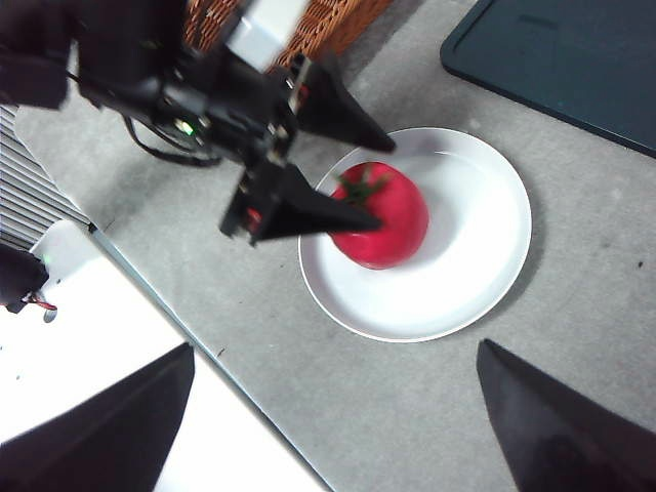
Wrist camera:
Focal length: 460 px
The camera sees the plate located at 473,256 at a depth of 13.9 inches.
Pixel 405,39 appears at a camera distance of 18.4 inches.
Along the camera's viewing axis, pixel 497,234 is 13.9 inches out.
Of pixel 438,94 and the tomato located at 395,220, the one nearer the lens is the tomato located at 395,220.
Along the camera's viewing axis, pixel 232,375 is 15.5 inches out.
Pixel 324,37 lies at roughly 16.8 inches from the camera.
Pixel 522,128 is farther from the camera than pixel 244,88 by 4.4 inches.
